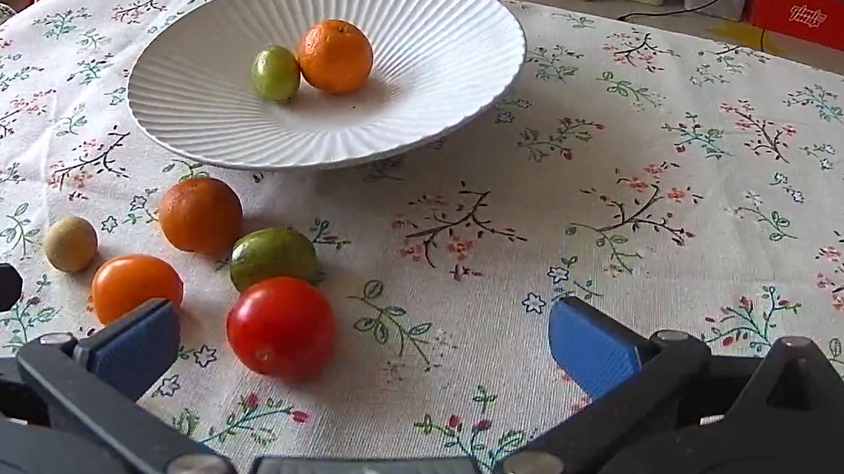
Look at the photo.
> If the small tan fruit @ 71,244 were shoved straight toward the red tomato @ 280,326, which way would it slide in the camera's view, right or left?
right
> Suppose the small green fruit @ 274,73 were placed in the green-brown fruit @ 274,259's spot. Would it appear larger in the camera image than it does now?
yes
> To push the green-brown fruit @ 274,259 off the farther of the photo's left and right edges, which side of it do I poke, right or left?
left
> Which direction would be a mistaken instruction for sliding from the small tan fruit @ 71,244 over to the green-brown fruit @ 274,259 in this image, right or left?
left
